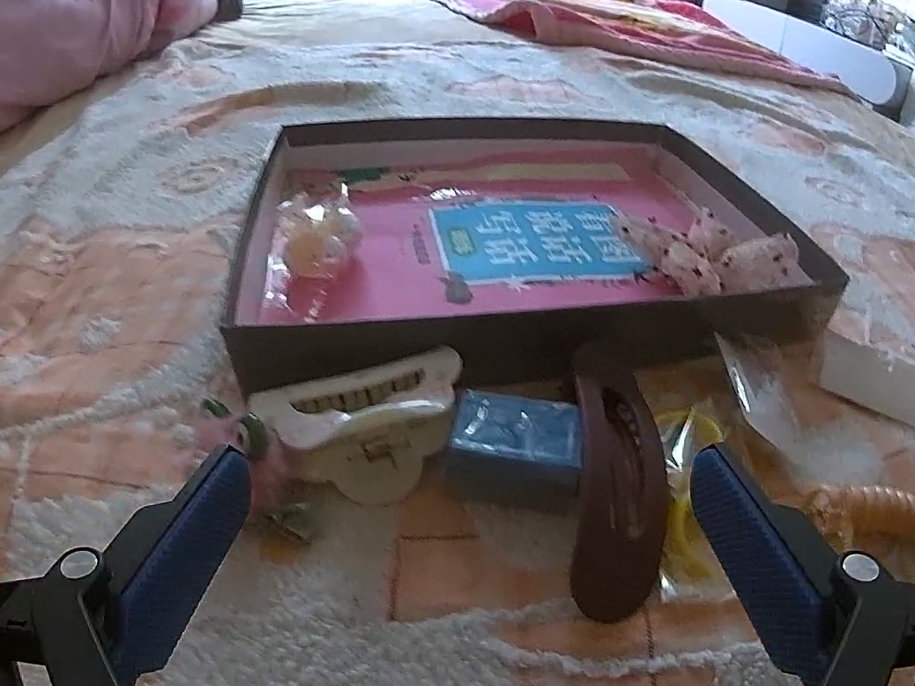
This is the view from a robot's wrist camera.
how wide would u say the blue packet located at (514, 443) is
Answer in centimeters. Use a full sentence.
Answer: To fit around the blue packet located at (514, 443), the fingers should spread 4.1 cm.
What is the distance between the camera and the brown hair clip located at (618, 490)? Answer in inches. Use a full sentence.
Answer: Relative to the camera, the brown hair clip located at (618, 490) sits at a depth of 6.1 in.
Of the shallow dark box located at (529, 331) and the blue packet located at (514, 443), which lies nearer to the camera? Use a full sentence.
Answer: Of the shallow dark box located at (529, 331) and the blue packet located at (514, 443), the shallower in depth is the blue packet.
